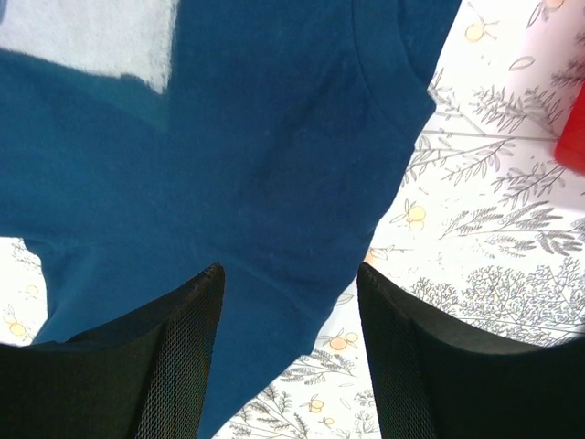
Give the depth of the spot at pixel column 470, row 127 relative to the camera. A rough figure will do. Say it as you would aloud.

one hundred ninety-three millimetres

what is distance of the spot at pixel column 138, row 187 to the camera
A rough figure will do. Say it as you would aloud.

two hundred seventeen millimetres

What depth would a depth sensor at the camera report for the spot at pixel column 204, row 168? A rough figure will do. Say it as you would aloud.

two hundred ten millimetres

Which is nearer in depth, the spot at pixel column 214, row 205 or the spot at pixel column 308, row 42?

the spot at pixel column 308, row 42

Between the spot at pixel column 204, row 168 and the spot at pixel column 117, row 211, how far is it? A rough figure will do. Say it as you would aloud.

sixty-four millimetres

